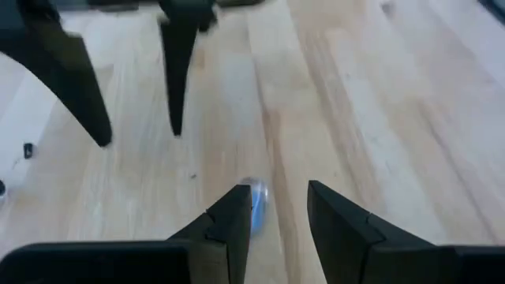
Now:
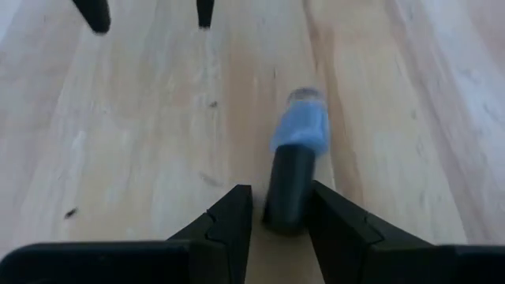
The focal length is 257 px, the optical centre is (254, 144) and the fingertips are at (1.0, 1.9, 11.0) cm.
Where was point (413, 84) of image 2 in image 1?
[336, 151]
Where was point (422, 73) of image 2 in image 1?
[343, 142]
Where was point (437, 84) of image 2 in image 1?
[353, 149]
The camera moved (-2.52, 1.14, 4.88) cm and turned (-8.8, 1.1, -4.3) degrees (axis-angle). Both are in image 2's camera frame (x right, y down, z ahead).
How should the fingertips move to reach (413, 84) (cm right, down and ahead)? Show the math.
In image 1: (336, 151)
Lens distortion: small
Corrected for the turn = (336, 151) rotated by (8.8, -1.1, 4.3) degrees = (332, 117)
Shift in x = 332 - 413 = -81 px
Pixels from centre = 332 - 254 = 78 px
Depth = (focal length * move right - pixels from centre * move ahead) / shift = (257 * (-2.52) - 78 * 4.88) / (-81) = (-647.64 - 380.64) / (-81) = -1028.28 / (-81) = 12.7 cm
Right of the camera = (x - centre x) * depth / focal length = (413 - 254) * 12.7 / 257 = 7.9 cm
Down from the camera = (y - centre y) * depth / focal length = (84 - 144) * 12.7 / 257 = -3.0 cm
From the fingertips = (right, down, depth) - fingertips = (7.9, -3.0, 12.7) - (1.0, 1.9, 11.0) = (6.9, -4.9, 1.7) cm
If I closed now, would that point be between the fingertips? no
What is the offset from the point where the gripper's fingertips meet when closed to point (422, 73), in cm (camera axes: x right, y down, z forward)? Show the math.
In image 1: (343, 142)
Lens distortion: small
Corrected for the turn = (343, 142) rotated by (8.8, -1.1, 4.3) degrees = (340, 109)
Shift in x = 340 - 422 = -82 px
Pixels from centre = 340 - 254 = 86 px
Depth = (focal length * move right - pixels from centre * move ahead) / shift = (257 * (-2.52) - 86 * 4.88) / (-82) = (-647.64 - 419.68) / (-82) = -1067.32 / (-82) = 13.0 cm
Right of the camera = (x - centre x) * depth / focal length = (422 - 254) * 13.0 / 257 = 8.5 cm
Down from the camera = (y - centre y) * depth / focal length = (73 - 144) * 13.0 / 257 = -3.6 cm
From the fingertips = (right, down, depth) - fingertips = (8.5, -3.6, 13.0) - (1.0, 1.9, 11.0) = (7.5, -5.5, 2.0) cm
If I closed now, would that point be between the fingertips? no
